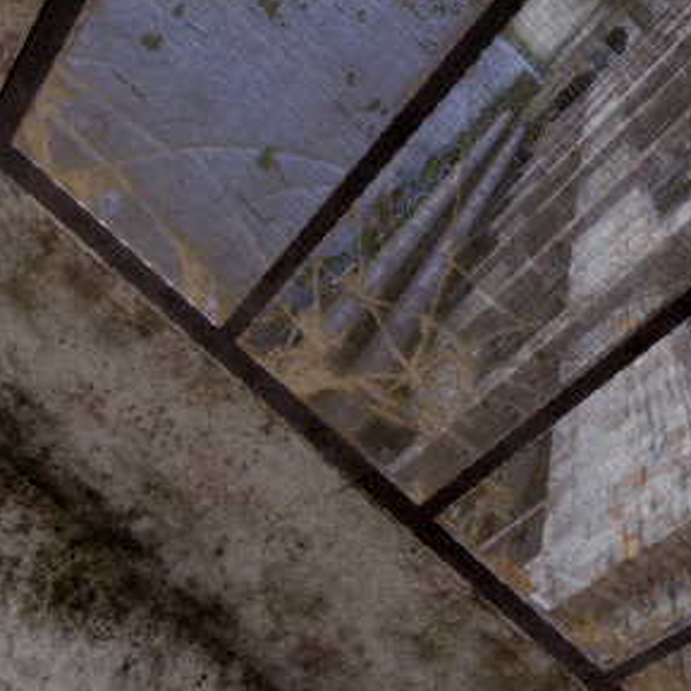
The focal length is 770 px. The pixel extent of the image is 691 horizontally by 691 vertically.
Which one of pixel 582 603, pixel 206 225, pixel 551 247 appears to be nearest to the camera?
pixel 582 603

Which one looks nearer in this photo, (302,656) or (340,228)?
(302,656)

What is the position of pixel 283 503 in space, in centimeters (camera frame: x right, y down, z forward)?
(-17, 45, 215)

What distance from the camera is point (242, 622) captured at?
7.83ft

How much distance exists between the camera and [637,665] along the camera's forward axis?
2.05 meters

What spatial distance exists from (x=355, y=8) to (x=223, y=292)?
1004 inches

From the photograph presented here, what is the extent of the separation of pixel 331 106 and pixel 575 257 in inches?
518

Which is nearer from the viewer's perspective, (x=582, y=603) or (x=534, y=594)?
(x=582, y=603)

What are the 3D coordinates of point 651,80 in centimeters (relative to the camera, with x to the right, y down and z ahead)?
(769, -662, 1904)

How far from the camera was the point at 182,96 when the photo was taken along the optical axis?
16.5 m

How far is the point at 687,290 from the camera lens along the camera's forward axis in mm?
1628

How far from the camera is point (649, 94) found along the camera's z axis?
19.1 metres

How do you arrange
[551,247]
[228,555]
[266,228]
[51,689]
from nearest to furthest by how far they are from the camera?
1. [51,689]
2. [228,555]
3. [551,247]
4. [266,228]

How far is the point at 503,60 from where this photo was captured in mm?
55216

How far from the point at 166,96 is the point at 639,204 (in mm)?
9986

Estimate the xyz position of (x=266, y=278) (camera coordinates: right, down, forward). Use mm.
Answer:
(-192, -163, 1915)

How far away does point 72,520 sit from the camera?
7.91 ft

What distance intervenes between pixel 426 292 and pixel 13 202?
12.9 meters

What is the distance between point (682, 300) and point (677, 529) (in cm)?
258

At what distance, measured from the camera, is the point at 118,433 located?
223 centimetres

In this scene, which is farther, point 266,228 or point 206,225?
point 266,228

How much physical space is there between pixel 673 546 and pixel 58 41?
11.6ft

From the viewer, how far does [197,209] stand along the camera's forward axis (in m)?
13.8
